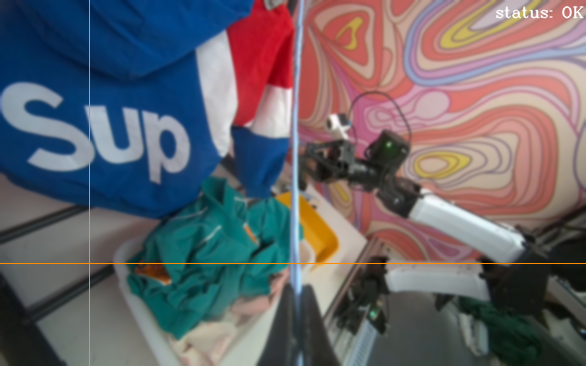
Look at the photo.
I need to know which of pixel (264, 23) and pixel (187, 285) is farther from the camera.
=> Pixel (187, 285)
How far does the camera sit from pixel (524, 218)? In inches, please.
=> Around 22.9in
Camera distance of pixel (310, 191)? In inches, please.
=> Around 34.2in
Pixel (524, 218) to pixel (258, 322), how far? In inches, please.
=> Around 30.1in
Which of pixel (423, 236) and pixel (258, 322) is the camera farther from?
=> Pixel (423, 236)
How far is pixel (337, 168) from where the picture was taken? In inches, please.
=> Around 16.3in
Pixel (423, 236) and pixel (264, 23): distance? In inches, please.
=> Around 31.7in
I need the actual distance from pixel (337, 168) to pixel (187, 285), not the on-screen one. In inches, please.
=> Around 13.6in
